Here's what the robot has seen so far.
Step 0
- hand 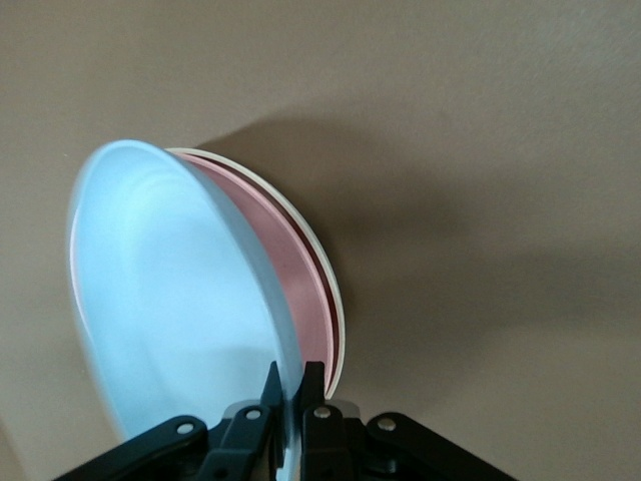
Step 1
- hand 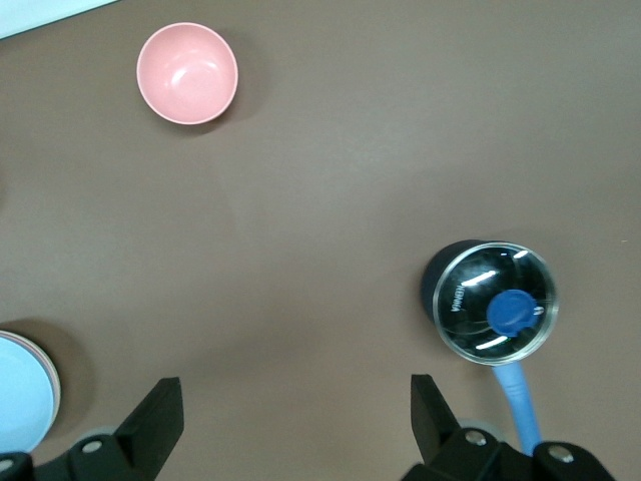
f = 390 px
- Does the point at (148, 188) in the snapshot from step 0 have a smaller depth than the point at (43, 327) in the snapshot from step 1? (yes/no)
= Yes
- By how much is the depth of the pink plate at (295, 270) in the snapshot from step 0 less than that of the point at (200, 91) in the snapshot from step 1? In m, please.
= 0.377
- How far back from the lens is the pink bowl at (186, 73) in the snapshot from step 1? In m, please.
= 0.564
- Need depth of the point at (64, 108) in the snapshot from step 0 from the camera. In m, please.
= 0.289
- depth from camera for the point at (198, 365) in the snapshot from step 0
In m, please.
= 0.212
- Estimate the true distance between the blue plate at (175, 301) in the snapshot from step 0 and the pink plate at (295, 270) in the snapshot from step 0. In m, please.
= 0.072
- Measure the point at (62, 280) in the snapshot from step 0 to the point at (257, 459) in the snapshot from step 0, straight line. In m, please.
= 0.348
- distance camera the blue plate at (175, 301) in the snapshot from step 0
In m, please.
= 0.210
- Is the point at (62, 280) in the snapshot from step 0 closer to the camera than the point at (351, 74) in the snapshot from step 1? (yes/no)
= Yes
